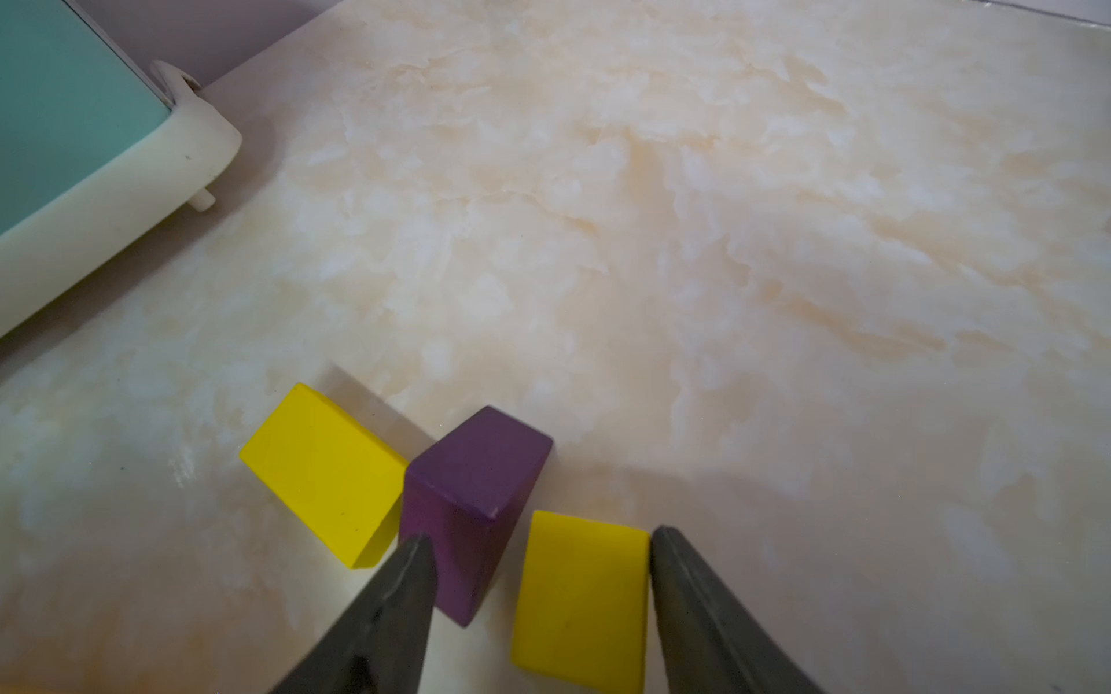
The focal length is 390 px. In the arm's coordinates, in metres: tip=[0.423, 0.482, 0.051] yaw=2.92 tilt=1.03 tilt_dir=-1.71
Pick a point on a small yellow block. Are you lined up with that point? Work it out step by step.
Small yellow block: at (581, 595)
Where the gripper would land, going straight down: (543, 555)
Offset right in the image ≈ 0.009 m
Offset up in the image ≈ -0.008 m
Image right, in the arm's axes = (cos(yaw), sin(yaw)) = (cos(2.92), sin(2.92)) = (-0.976, 0.220)
Image up, in the arm's axes = (-sin(yaw), cos(yaw)) = (-0.220, -0.976)
Move = offset right * image right + offset up * image up = 0.009 * (-0.976, 0.220) + (-0.008) * (-0.220, -0.976) = (-0.007, 0.010) m
Target = tip + move = (0.423, 0.482) + (-0.007, 0.010) = (0.416, 0.492) m
Length of the move = sqrt((-0.007)^2 + 0.010^2) = 0.012 m
Lined up (within 0.02 m)? 0.012 < 0.02, so yes
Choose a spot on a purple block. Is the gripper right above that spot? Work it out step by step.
Purple block: at (475, 492)
Where the gripper would land, going straight down: (543, 555)
Offset right in the image ≈ -0.019 m
Offset up in the image ≈ 0.014 m
Image right, in the arm's axes = (cos(yaw), sin(yaw)) = (cos(2.92), sin(2.92)) = (-0.976, 0.220)
Image up, in the arm's axes = (-sin(yaw), cos(yaw)) = (-0.220, -0.976)
Move = offset right * image right + offset up * image up = -0.019 * (-0.976, 0.220) + 0.014 * (-0.220, -0.976) = (0.015, -0.018) m
Target = tip + move = (0.423, 0.482) + (0.015, -0.018) = (0.438, 0.464) m
Length of the move = sqrt(0.015^2 + (-0.018)^2) = 0.023 m
Lined up (within 0.02 m)? 0.023 >= 0.02, so no
